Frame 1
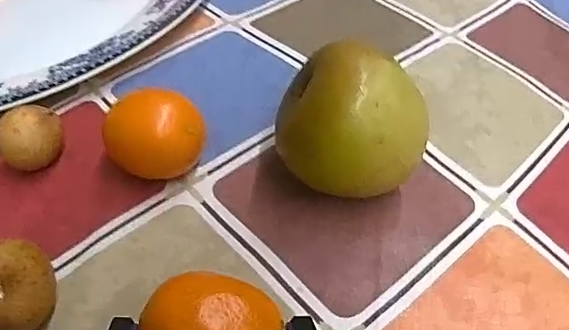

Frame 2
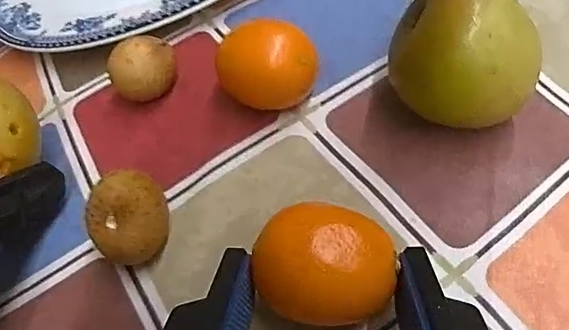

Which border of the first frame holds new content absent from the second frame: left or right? right
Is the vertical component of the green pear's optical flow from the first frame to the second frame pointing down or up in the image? up
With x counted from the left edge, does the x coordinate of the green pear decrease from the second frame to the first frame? yes
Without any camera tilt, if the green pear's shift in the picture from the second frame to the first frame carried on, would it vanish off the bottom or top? bottom
